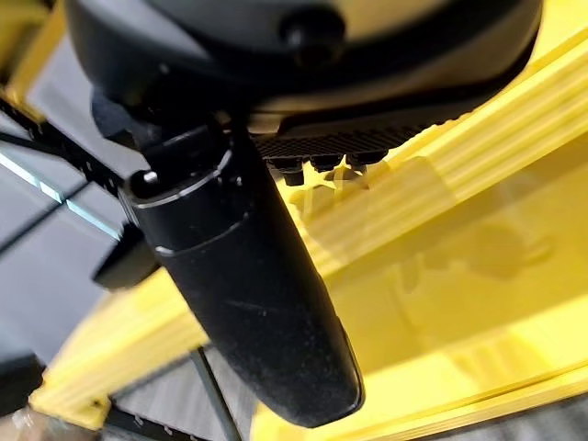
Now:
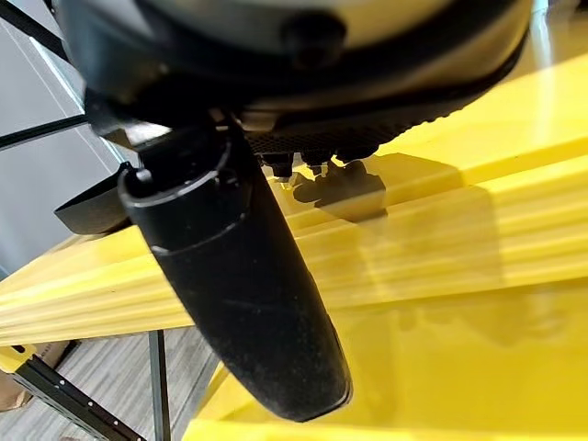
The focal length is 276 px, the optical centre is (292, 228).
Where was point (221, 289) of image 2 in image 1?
on the gripper
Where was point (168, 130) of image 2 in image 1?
moved
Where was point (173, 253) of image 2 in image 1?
on the gripper
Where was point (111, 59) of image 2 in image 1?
on the gripper
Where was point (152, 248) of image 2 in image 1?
on the gripper
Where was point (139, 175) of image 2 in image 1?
on the gripper
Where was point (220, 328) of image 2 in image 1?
on the gripper
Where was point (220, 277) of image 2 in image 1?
on the gripper
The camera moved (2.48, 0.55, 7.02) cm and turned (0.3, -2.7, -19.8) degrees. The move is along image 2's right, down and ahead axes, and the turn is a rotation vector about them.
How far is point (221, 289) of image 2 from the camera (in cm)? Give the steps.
In image 1: it moves with the camera, so can't triangulate
Depth ≈ 6.2 cm
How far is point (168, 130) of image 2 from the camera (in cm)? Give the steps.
In image 1: it moved, so can't triangulate
Depth ≈ 5.3 cm
